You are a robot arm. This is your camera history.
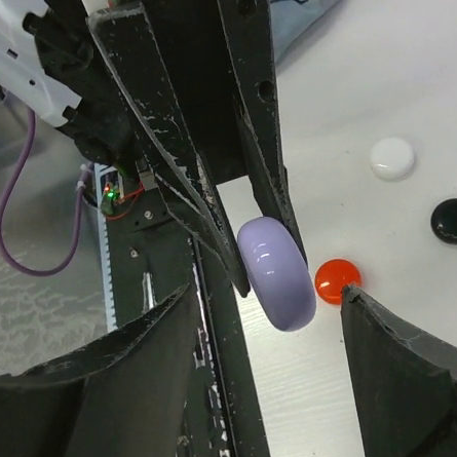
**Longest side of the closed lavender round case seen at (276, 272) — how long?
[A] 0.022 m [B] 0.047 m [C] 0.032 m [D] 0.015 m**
B

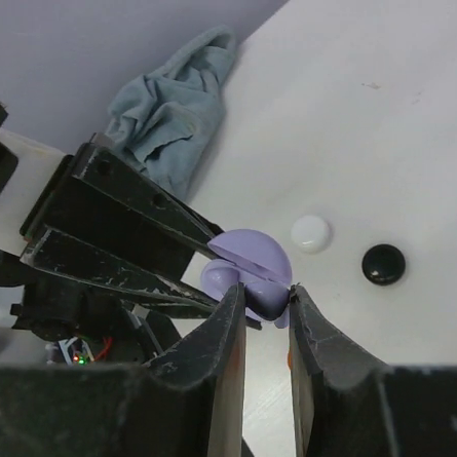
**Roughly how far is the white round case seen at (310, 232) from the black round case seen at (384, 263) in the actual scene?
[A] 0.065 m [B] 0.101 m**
B

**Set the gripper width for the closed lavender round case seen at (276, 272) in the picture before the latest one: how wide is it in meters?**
0.022 m

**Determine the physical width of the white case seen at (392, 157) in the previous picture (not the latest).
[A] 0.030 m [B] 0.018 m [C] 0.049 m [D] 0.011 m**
C

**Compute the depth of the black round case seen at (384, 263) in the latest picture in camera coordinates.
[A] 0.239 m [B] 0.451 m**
B

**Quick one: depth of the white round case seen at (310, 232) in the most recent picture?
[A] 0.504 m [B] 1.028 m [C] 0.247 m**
A

